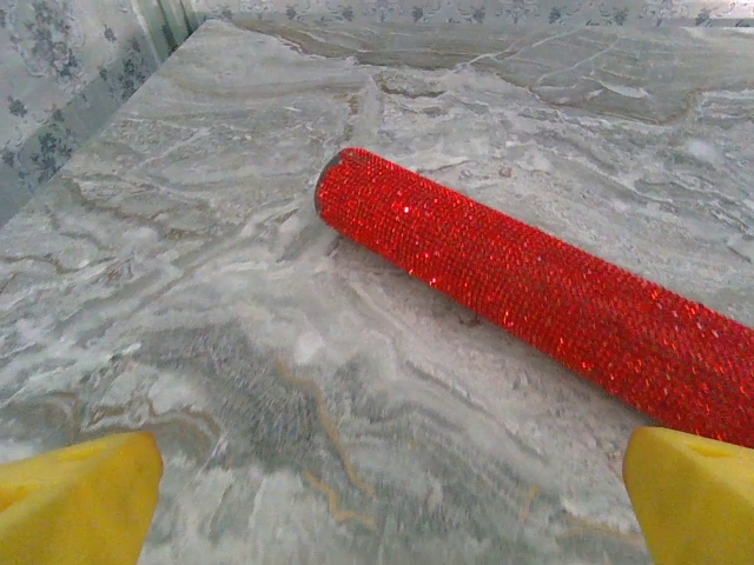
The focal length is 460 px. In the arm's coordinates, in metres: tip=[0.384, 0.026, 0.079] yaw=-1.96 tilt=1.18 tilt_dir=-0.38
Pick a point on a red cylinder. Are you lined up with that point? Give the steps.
Red cylinder: at (530, 283)
Going straight down, the gripper lands at: (395, 538)
Offset right in the picture ~ 0.047 m
Offset up in the picture ~ 0.068 m
Picture right, in the arm's axes = (cos(yaw), sin(yaw)) = (cos(-1.96), sin(-1.96)) = (-0.379, -0.925)
Picture up, in the arm's axes = (-sin(yaw), cos(yaw)) = (0.925, -0.379)
Move = offset right * picture right + offset up * picture up = 0.047 * (-0.379, -0.925) + 0.068 * (0.925, -0.379) = (0.045, -0.069) m
Goal = tip + move = (0.384, 0.026) + (0.045, -0.069) = (0.429, -0.043) m
Length of the move = sqrt(0.045**2 + (-0.069)**2) = 0.082 m
Lined up (within 0.02 m)? 0.082 >= 0.02, so no
